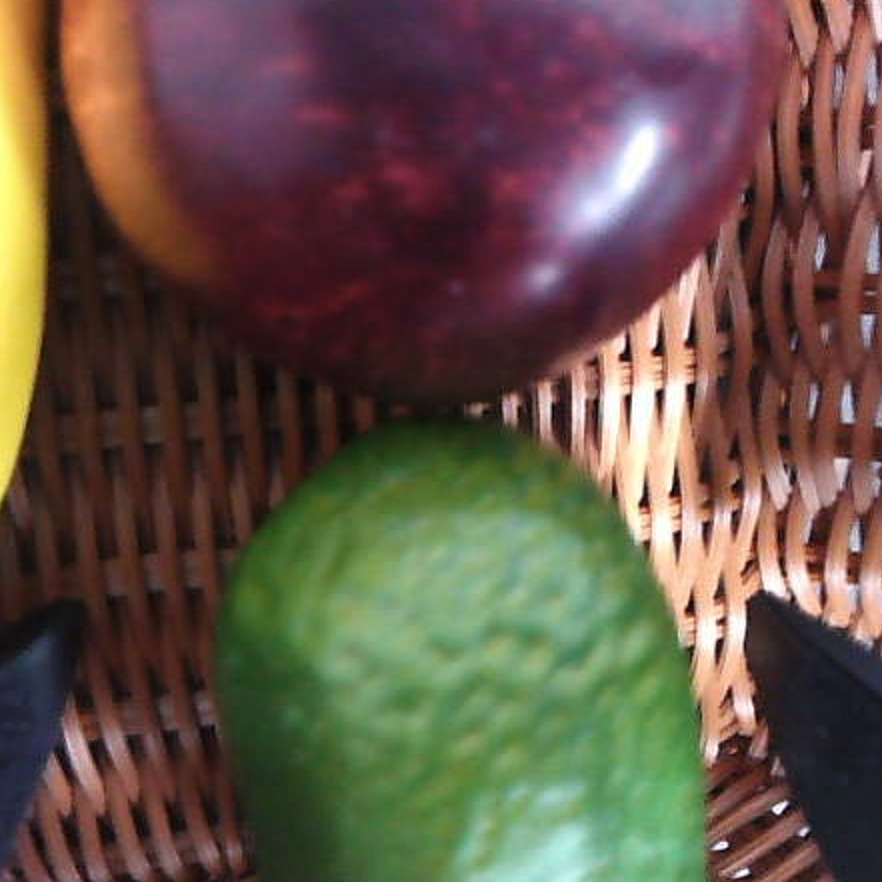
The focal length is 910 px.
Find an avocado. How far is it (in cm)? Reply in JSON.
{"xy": [455, 697], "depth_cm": 8.9}
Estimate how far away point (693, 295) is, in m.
0.136
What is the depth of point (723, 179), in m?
0.078
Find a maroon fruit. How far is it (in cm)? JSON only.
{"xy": [429, 151], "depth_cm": 6.9}
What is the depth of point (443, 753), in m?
0.089
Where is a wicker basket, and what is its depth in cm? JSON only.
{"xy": [811, 427], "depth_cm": 13.3}
